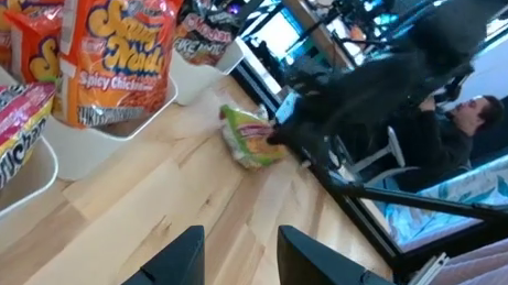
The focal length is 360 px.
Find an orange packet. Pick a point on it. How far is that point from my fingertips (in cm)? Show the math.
Where the fingertips would meet: pixel (241, 243), depth ≈ 11.0 cm
Orange packet: pixel (36, 24), depth ≈ 24.7 cm
Ahead = object depth - fingertip depth = 24.7 - 11.0 = 13.7 cm
Right of the fingertips ≈ -13.0 cm
Down from the fingertips ≈ -12.9 cm
Distance = √(ahead² + right² + down²) = √(13.7² + (-13.0)² + (-12.9)²) = 22.9 cm
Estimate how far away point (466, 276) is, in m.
2.380
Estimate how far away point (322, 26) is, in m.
1.977
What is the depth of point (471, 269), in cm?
243.2
